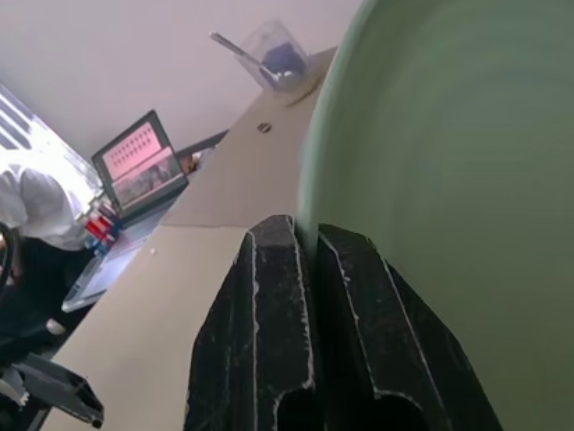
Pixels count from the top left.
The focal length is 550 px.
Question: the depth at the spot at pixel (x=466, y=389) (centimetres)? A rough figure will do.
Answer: Approx. 6 centimetres.

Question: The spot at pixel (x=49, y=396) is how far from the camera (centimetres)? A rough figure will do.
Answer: Approx. 22 centimetres.

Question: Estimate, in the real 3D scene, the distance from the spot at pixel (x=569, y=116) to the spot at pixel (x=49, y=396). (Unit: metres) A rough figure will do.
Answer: Approx. 0.21 metres.

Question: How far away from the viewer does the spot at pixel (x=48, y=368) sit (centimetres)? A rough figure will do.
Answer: Approx. 23 centimetres.

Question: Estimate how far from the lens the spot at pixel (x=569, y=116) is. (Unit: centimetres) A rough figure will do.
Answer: Approx. 15 centimetres.

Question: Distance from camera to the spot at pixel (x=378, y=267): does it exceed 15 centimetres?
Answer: Nope.

